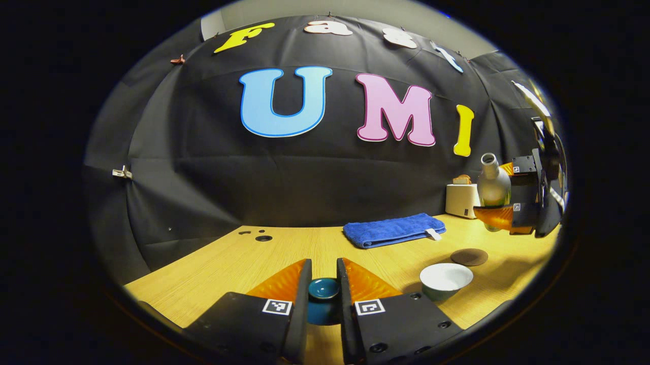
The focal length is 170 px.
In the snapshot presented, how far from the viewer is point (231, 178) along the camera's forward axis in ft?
1.68

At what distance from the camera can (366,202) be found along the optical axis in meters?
0.61

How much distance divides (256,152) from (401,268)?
0.55m

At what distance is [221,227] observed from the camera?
538 mm

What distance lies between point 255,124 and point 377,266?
1.858 feet

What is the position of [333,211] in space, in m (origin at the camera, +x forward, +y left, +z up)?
(0.603, -0.032, -0.110)

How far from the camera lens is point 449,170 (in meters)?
0.61

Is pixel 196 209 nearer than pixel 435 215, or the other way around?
pixel 196 209

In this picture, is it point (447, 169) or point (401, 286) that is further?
point (447, 169)

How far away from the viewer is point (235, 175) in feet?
1.68

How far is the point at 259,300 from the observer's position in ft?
0.20

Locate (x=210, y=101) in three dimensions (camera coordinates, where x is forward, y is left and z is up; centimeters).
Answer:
(40.9, 41.9, 35.4)

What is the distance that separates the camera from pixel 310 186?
22.26 inches

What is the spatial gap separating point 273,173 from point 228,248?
0.31m

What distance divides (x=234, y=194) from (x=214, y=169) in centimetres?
13.1

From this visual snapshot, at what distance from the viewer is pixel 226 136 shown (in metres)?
0.46

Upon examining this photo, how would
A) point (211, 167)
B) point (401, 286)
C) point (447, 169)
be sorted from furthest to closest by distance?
point (447, 169) > point (211, 167) > point (401, 286)

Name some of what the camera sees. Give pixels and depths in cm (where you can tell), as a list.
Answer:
- white toaster (461, 199): 55.0 cm
- folded blue towel (393, 229): 47.3 cm
- wooden table (213, 274): 21.5 cm
- teal teacup lid (324, 290): 10.2 cm
- round dark coaster (468, 256)
